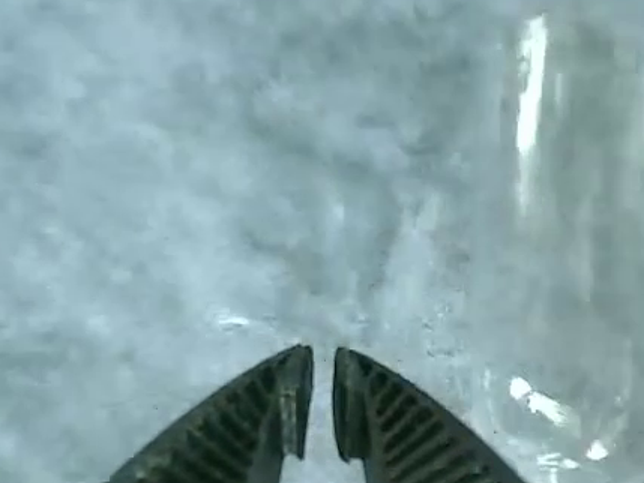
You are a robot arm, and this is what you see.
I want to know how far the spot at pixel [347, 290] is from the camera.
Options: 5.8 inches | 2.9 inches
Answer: 5.8 inches
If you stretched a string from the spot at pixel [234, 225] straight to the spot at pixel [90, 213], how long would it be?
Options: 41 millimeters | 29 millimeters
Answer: 29 millimeters
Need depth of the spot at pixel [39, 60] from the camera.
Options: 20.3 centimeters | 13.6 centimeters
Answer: 13.6 centimeters
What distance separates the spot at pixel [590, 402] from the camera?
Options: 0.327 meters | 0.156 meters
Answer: 0.156 meters
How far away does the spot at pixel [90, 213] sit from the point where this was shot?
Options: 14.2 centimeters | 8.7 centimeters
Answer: 14.2 centimeters
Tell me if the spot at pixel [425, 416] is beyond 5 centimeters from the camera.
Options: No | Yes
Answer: Yes
